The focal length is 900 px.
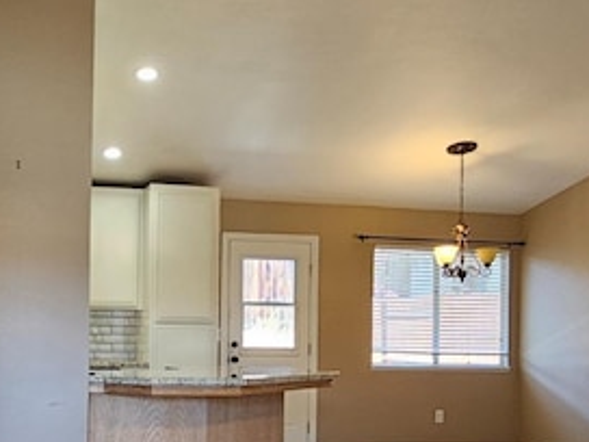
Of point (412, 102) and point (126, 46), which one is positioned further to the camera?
point (412, 102)

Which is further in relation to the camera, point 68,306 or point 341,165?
point 341,165

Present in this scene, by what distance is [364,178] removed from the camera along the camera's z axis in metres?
8.08

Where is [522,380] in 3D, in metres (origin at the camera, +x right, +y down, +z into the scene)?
(2.27, 1.60, 9.03)

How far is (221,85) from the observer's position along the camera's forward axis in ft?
20.4

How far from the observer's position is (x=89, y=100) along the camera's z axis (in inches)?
188

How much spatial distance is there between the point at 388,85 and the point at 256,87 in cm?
91

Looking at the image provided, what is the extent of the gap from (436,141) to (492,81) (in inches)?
42.4

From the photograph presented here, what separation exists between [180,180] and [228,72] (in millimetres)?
1835

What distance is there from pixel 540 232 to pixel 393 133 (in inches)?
99.6

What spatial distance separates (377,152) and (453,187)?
124 centimetres

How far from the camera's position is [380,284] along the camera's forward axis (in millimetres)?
8808

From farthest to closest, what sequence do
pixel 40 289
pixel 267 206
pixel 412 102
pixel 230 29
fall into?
pixel 267 206, pixel 412 102, pixel 230 29, pixel 40 289

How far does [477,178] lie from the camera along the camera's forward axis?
8.28 meters

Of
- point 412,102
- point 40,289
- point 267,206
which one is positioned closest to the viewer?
point 40,289

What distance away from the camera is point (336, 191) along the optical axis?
8365 millimetres

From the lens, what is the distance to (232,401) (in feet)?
17.2

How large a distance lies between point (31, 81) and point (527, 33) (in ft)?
9.94

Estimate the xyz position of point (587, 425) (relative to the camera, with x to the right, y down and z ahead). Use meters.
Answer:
(2.60, 1.83, 8.05)

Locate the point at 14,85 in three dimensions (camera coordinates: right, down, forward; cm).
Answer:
(-145, -69, 463)

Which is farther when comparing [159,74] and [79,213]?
[159,74]

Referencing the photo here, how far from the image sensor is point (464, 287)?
9106mm

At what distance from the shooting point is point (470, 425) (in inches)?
350
